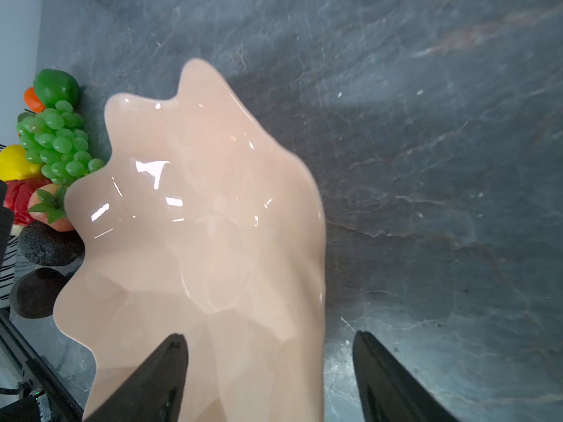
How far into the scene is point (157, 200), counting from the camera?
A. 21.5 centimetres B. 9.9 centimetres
A
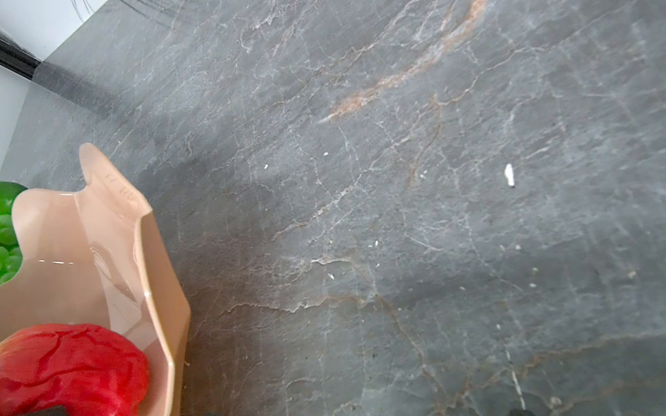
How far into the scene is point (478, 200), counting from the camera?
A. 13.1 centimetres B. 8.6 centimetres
A
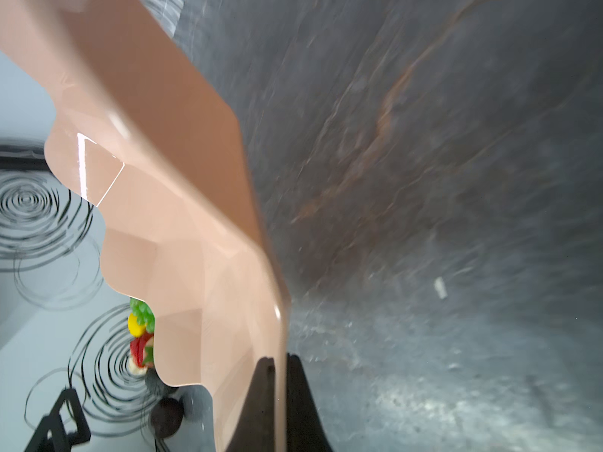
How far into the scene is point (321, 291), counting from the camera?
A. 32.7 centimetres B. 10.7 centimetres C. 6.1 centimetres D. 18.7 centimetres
D
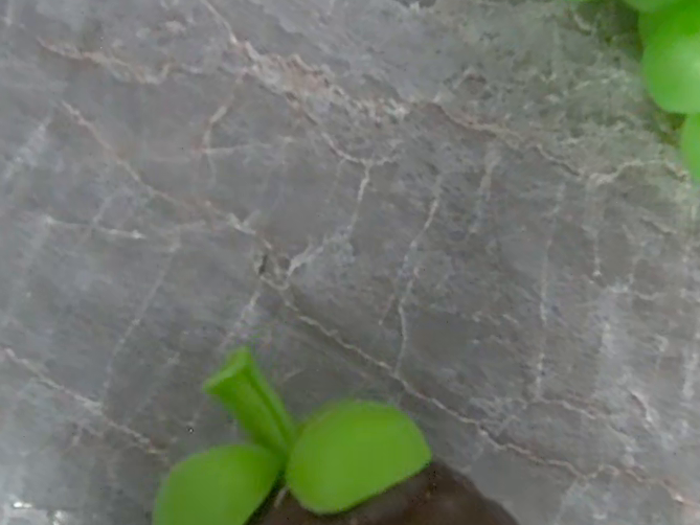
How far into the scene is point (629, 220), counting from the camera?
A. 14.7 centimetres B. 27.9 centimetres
A
